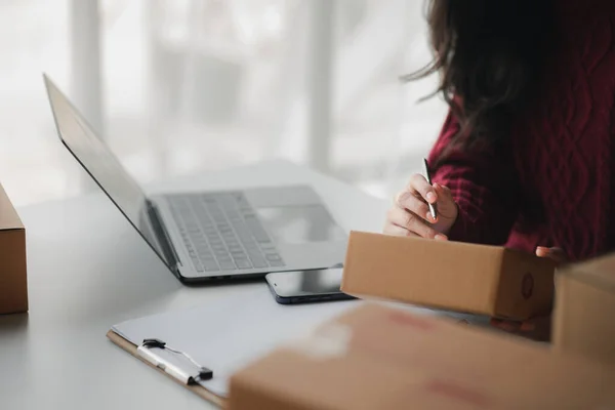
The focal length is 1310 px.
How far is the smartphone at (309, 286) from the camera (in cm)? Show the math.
Opposite edges: (265, 276), (353, 298)
True size parallel to the image plane ≈ 13.2 cm
Size in the image = √((353 - 265)² + (298 - 276)²) = 91 px
Depth = focal length × true size / size in the image = 1310 × 13.2 / 91 = 190.0 cm
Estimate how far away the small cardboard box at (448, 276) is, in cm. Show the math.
Opposite edges: (345, 259), (554, 290)
True size parallel to the image plane ≈ 26.3 cm
Size in the image = √((554 - 345)² + (290 - 259)²) = 211 px
Depth = focal length × true size / size in the image = 1310 × 26.3 / 211 = 163.3 cm
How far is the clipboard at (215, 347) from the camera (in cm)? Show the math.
Opposite edges: (133, 356), (354, 302)
True size parallel to the image plane ≈ 30.9 cm
Size in the image = √((354 - 133)² + (356 - 302)²) = 228 px
Depth = focal length × true size / size in the image = 1310 × 30.9 / 228 = 177.5 cm
